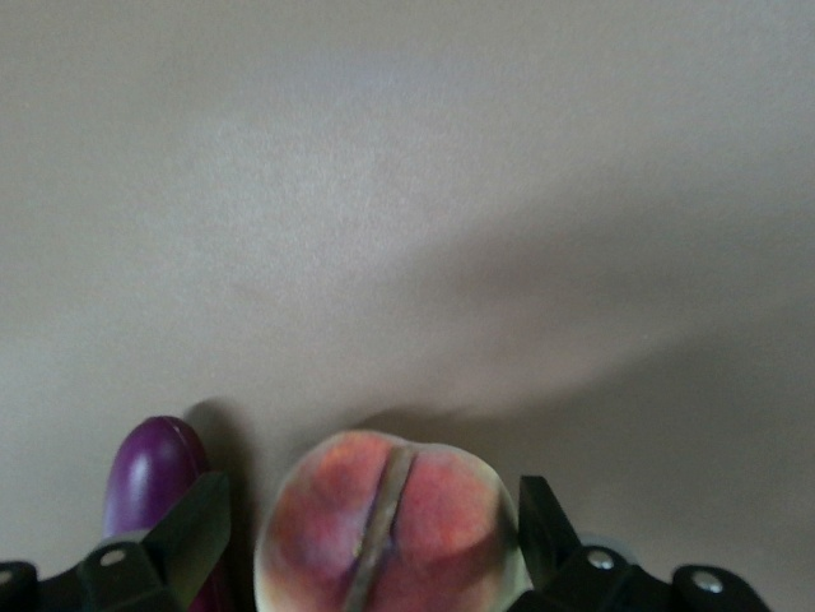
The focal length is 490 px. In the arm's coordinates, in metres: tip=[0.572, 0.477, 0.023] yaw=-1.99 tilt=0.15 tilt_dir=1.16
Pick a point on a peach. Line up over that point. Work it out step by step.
Peach: pixel (383, 523)
Going straight down, the gripper lands at: (378, 487)
Offset right in the picture ≈ 0.009 m
Offset up in the picture ≈ 0.005 m, after correcting for the viewing angle (in raw pixels, the point is below the landing spot)
Picture right, in the arm's axes = (cos(yaw), sin(yaw)) = (cos(-1.99), sin(-1.99)) = (-0.407, -0.913)
Picture up, in the arm's axes = (-sin(yaw), cos(yaw)) = (0.913, -0.407)
Move = offset right · picture right + offset up · picture up = 0.009 · (-0.407, -0.913) + 0.005 · (0.913, -0.407) = (0.001, -0.010) m
Goal = tip + move = (0.572, 0.477) + (0.001, -0.010) = (0.573, 0.467) m
Length of the move = √(0.001² + (-0.010)²) = 0.010 m
Lined up to begin with (within 0.02 m)? 0.010 < 0.02, so yes
